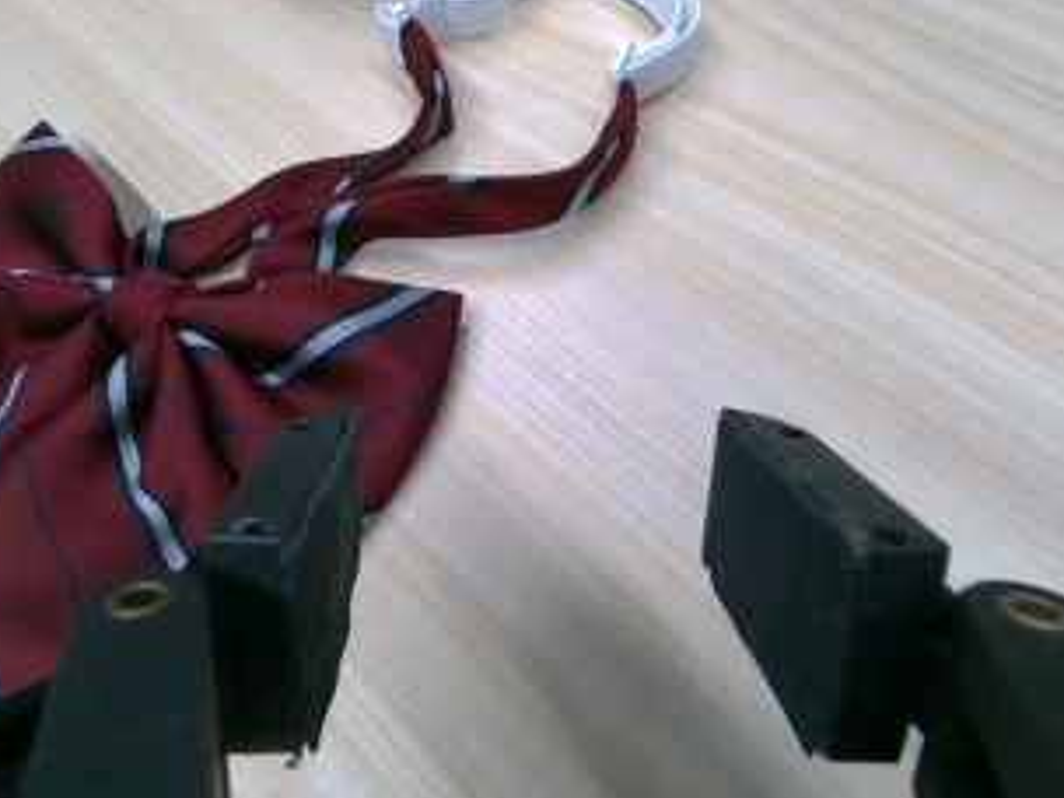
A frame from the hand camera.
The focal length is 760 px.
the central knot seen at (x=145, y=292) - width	0.014 m.
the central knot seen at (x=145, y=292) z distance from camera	0.156 m.
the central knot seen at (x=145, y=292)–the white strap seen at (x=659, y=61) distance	0.127 m.
